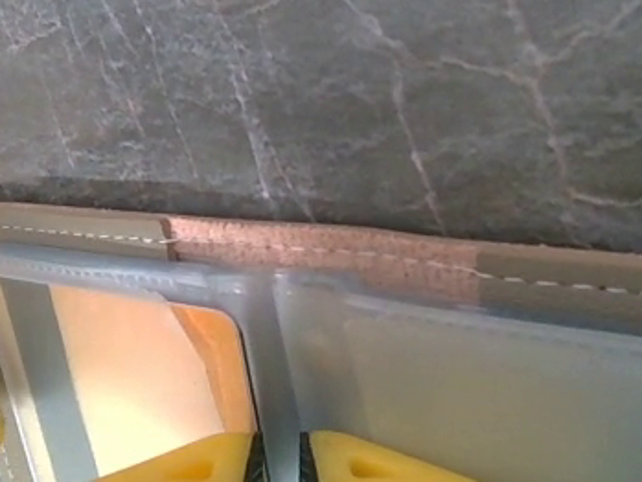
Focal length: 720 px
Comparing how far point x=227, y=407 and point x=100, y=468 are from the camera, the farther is point x=100, y=468.
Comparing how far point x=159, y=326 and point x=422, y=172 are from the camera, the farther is point x=159, y=326.
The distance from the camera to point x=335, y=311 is 86 mm.
